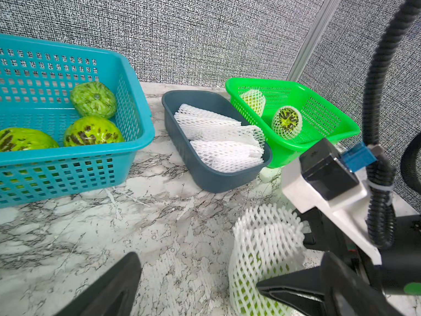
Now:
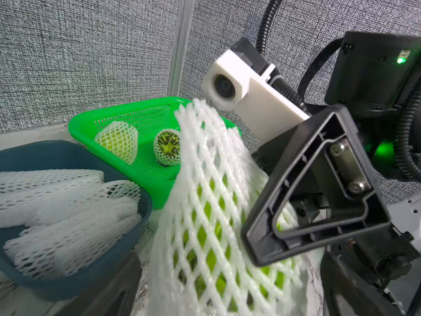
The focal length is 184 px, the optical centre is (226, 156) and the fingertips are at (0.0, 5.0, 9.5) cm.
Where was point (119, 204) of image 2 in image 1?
[251, 145]
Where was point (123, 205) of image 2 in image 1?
[253, 147]
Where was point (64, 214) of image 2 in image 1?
[219, 137]
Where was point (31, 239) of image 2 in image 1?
[202, 144]
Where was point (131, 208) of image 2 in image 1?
[258, 151]
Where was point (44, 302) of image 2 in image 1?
[197, 187]
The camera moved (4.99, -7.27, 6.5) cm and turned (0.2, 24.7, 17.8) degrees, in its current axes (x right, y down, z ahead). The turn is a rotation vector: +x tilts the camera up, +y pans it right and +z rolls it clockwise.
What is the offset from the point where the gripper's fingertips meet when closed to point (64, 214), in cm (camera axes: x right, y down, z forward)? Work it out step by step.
Same point in image 1: (219, 137)
Lens distortion: small
Without the rotation = (219, 137) rotated by (-0.2, -24.7, -17.8) degrees = (128, 152)
Disparity in x = 128 - 64 = 64 px
Pixels from centre = 128 - 226 = -98 px
Depth = (focal length * move right - pixels from centre * move ahead) / disparity = (184 * 4.99 - (-98) * 6.5) / 64 = (918.16 - (-637)) / 64 = 1555.16 / 64 = 24.3 cm
Right of the camera ≈ -21.4 cm
Down from the camera ≈ 7.2 cm
From the fingertips = (right, down, depth) - fingertips = (-21.4, 7.2, 24.3) - (0.0, 5.0, 9.5) = (-21.4, 2.2, 14.8) cm
Is that point where the fingertips would close? no
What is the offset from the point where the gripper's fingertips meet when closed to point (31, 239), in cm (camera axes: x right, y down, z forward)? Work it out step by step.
Same point in image 1: (202, 144)
Lens distortion: small
Without the rotation = (202, 144) rotated by (-0.2, -24.7, -17.8) degrees = (109, 166)
Disparity in x = 109 - 31 = 78 px
Pixels from centre = 109 - 226 = -117 px
Depth = (focal length * move right - pixels from centre * move ahead) / disparity = (184 * 4.99 - (-117) * 6.5) / 78 = (918.16 - (-760.5)) / 78 = 1678.66 / 78 = 21.5 cm
Right of the camera ≈ -22.8 cm
Down from the camera ≈ 9.1 cm
From the fingertips = (right, down, depth) - fingertips = (-22.8, 9.1, 21.5) - (0.0, 5.0, 9.5) = (-22.8, 4.1, 12.0) cm
Is that point where the fingertips would close? no
